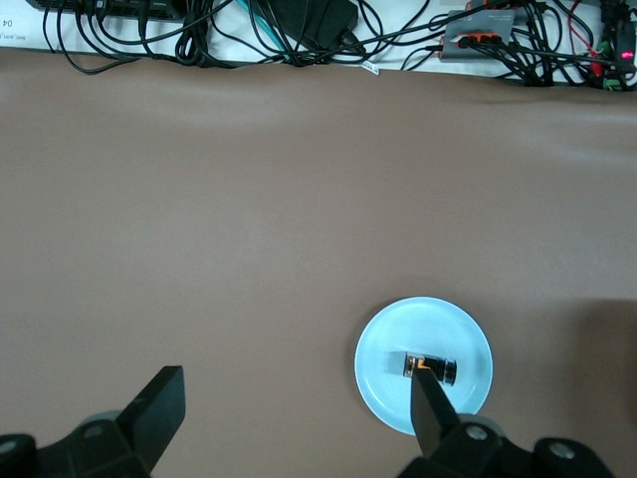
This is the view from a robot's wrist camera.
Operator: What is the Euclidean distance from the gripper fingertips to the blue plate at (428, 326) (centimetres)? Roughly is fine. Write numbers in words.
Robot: Forty-one centimetres
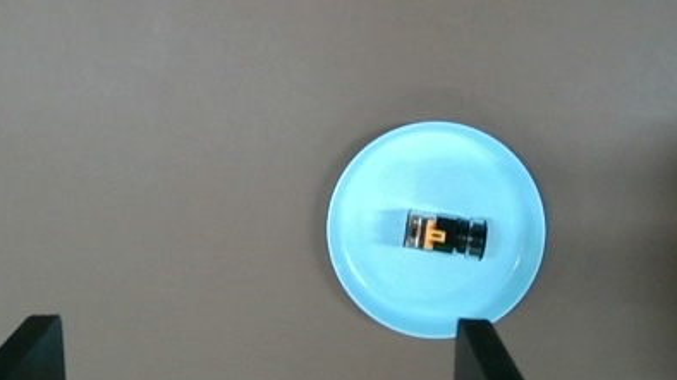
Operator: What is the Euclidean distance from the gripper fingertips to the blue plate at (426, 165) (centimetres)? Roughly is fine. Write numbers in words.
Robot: Forty-four centimetres
